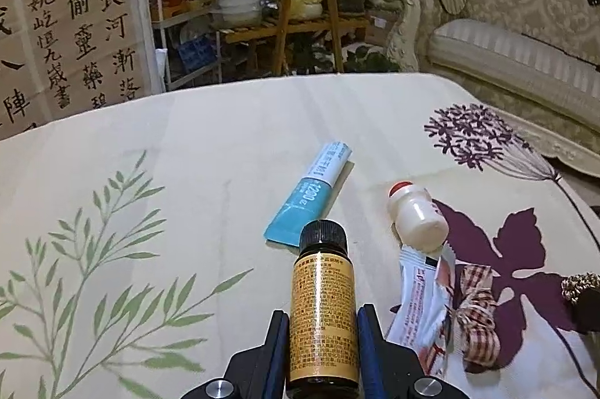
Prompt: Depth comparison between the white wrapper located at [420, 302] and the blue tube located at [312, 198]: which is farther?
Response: That's the blue tube.

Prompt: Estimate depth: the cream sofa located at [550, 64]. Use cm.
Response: The depth is 112.1 centimetres.

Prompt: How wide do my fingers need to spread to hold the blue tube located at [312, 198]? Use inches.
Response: Something like 0.9 inches.

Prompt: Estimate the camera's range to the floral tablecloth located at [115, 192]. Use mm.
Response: The floral tablecloth located at [115, 192] sits about 216 millimetres away.

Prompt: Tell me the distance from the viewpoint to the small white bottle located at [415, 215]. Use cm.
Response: Roughly 17.7 centimetres.

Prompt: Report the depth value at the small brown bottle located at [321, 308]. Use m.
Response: Maybe 0.113 metres.

